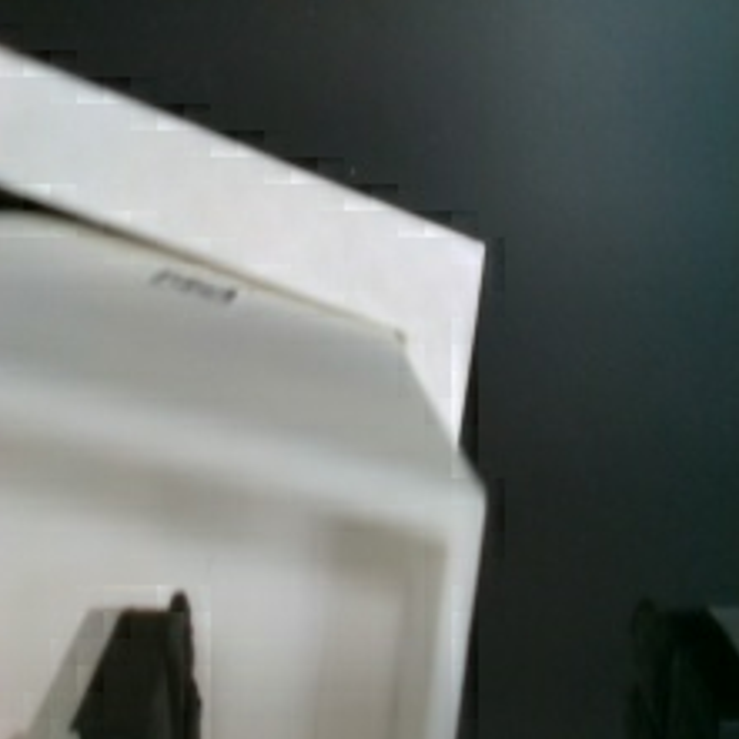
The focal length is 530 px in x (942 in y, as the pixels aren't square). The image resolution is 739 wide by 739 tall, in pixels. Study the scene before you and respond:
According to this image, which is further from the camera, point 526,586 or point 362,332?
point 526,586

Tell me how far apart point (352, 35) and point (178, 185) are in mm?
65

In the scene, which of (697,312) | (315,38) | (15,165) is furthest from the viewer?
(697,312)

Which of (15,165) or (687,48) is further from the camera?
(687,48)

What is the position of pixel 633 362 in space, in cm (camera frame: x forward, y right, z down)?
(19.7, 9.9, -0.1)

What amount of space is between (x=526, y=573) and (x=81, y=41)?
0.611 ft

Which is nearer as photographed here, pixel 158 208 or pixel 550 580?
pixel 158 208

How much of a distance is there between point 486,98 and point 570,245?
0.141 ft

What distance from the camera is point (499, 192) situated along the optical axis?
187 mm

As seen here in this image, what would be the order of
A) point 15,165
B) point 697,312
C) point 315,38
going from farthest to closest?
point 697,312
point 315,38
point 15,165

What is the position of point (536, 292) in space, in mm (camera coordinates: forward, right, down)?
(191, 61, -16)

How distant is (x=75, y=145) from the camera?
145 mm

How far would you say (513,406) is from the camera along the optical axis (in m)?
0.195

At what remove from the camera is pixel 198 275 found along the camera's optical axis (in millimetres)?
153

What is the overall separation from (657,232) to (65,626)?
22.4 centimetres

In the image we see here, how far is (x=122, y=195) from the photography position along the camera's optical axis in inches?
5.82

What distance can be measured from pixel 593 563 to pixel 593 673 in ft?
0.085

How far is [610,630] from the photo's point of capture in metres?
0.207

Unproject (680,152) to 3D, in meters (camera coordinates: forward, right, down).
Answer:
(0.191, 0.113, -0.044)

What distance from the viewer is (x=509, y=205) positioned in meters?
0.187

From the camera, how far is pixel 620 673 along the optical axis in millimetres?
209

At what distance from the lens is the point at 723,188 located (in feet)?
0.634

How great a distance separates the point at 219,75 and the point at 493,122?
93mm
